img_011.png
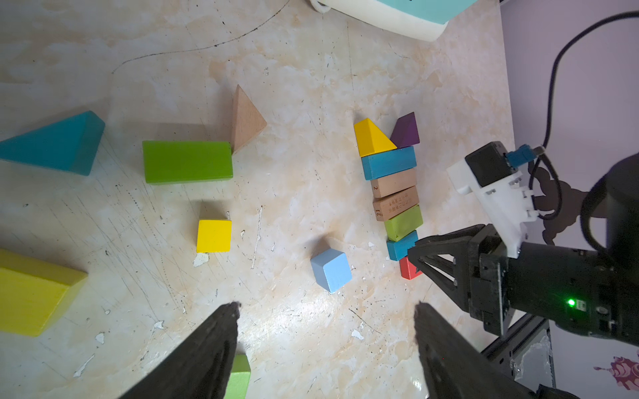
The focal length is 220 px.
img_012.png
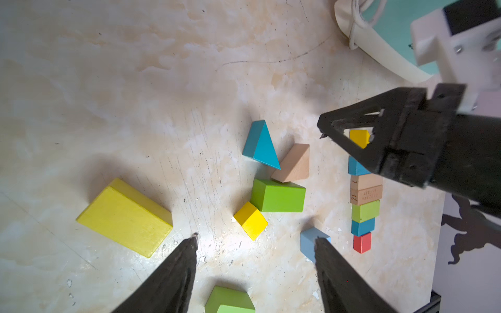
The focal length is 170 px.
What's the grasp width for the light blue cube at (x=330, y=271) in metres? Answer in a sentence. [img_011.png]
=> The estimated width of the light blue cube at (x=330, y=271) is 0.040 metres.
